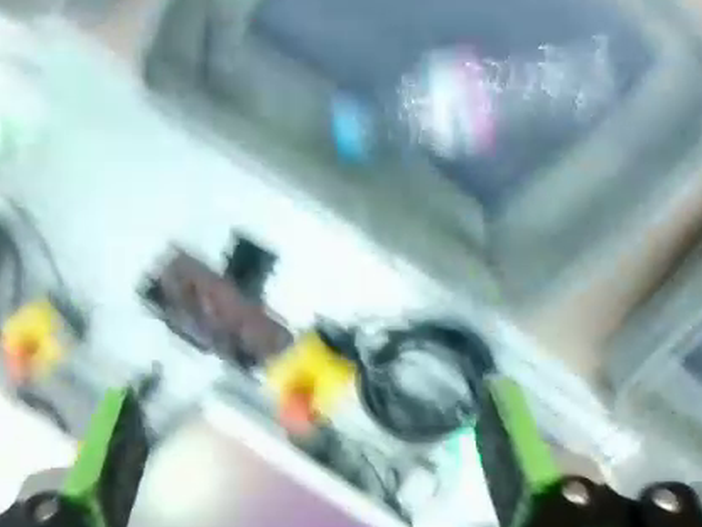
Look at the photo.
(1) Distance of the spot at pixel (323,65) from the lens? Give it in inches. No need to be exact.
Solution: It's about 15 in away.
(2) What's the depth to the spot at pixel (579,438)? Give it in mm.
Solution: I'd say 672 mm.
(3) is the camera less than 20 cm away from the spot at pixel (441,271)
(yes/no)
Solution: No
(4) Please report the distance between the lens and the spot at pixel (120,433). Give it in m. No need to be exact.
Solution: The depth is 0.12 m.
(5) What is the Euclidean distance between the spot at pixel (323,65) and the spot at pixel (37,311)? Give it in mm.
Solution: They're about 527 mm apart.
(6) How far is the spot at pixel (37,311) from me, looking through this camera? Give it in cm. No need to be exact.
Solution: Approximately 70 cm.
